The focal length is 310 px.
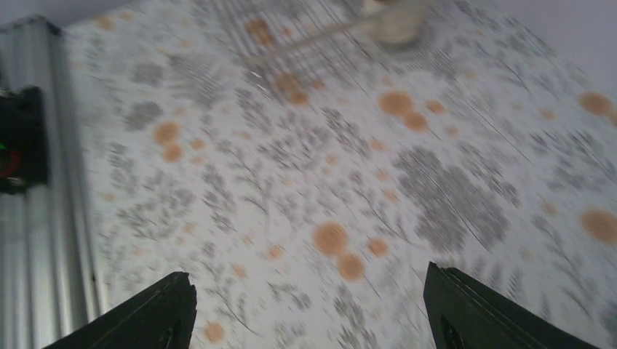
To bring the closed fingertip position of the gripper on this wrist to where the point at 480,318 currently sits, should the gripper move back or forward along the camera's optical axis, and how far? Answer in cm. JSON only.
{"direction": "back", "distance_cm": 2.5}

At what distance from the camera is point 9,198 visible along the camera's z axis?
435 millimetres

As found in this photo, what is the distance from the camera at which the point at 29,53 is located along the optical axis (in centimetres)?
57.1

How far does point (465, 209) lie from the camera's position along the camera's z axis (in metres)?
0.372

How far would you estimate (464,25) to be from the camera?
1.674 ft

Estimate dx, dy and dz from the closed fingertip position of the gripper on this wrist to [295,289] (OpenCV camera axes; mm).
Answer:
(-18, 92, 253)

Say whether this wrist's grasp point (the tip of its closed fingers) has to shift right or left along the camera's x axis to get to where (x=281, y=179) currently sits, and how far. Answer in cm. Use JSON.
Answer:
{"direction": "left", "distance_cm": 4.0}

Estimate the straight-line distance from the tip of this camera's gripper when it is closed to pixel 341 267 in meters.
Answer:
0.270

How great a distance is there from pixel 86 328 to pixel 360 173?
0.363m

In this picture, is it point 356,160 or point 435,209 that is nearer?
point 435,209

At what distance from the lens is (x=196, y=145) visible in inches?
17.67

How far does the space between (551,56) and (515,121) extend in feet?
0.470

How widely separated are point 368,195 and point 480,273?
14.9 centimetres

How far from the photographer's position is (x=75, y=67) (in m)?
0.550

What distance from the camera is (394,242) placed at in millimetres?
362

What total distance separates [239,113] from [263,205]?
0.515 ft

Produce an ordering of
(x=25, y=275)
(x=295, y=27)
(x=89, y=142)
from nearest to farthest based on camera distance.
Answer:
(x=25, y=275) < (x=89, y=142) < (x=295, y=27)

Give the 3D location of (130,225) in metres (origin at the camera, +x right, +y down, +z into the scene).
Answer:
(-0.232, 0.063, 0.402)

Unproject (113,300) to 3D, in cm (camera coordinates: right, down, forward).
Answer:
(-23.0, 14.4, 36.1)

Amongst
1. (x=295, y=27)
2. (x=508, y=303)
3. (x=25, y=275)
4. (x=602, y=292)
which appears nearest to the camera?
(x=508, y=303)

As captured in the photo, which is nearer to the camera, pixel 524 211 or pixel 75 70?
pixel 524 211

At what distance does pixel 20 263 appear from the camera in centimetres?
38.9

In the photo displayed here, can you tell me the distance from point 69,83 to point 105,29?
137mm

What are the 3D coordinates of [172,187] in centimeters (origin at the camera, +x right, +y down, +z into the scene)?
(-18.7, 1.3, 42.2)

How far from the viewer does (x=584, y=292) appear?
1.053ft

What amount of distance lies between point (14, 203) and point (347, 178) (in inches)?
18.09

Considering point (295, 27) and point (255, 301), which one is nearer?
point (255, 301)
